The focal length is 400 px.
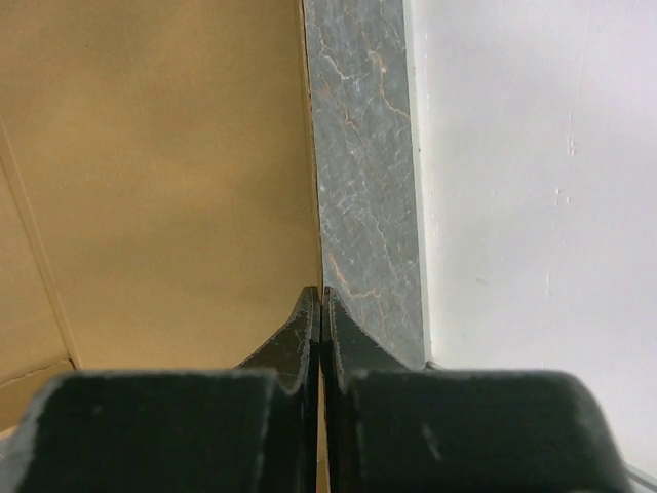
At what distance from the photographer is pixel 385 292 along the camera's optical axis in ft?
1.883

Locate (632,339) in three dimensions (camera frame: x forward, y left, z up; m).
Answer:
(0.455, -0.351, -0.106)

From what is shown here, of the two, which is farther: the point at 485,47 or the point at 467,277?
the point at 467,277

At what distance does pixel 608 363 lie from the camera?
1.597ft

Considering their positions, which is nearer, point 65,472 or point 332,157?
point 65,472

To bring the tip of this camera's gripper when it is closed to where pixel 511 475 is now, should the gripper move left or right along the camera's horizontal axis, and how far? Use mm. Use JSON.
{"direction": "right", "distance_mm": 16}

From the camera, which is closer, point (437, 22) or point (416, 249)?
point (437, 22)

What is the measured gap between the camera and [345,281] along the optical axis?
515mm

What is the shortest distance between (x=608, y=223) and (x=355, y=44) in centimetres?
33.6

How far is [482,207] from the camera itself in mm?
535

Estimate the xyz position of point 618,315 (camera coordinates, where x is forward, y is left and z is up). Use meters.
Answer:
(0.457, -0.336, -0.079)

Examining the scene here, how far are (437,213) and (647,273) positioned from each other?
10.18 inches

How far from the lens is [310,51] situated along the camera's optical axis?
405mm

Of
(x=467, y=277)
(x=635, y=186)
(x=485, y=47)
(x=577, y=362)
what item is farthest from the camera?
(x=467, y=277)

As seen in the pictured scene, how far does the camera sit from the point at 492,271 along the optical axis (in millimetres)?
561

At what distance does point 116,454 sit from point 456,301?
64.5cm

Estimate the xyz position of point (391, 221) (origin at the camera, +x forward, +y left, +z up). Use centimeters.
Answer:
(54.7, -8.8, 3.5)

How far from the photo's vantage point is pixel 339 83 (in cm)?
43.6

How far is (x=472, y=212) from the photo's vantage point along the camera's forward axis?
55.0 centimetres

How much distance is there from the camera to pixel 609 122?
1.293 feet

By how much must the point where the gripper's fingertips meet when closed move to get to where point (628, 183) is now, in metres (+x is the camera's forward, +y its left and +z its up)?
(0.252, -0.307, 0.083)

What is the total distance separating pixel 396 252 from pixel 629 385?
323 millimetres

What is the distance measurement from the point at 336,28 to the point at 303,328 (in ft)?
1.317

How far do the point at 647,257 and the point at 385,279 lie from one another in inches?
11.69

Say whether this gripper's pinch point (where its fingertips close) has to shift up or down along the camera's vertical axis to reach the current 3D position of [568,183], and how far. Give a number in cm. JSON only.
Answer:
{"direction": "up", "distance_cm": 8.9}

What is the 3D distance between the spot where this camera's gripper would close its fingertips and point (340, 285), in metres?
0.363

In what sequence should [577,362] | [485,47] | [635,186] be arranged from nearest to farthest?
[635,186] < [485,47] < [577,362]
